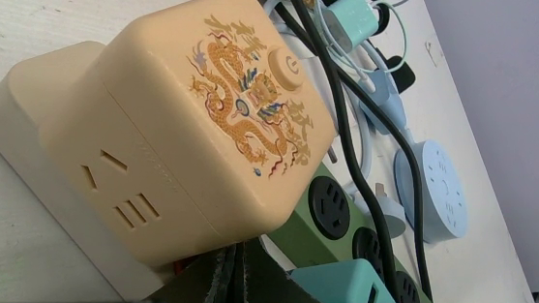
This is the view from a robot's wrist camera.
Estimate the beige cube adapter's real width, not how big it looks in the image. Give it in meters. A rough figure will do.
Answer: roughly 0.05 m
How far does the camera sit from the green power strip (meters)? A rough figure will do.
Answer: roughly 0.21 m
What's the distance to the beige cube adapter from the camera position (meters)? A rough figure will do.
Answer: roughly 0.08 m
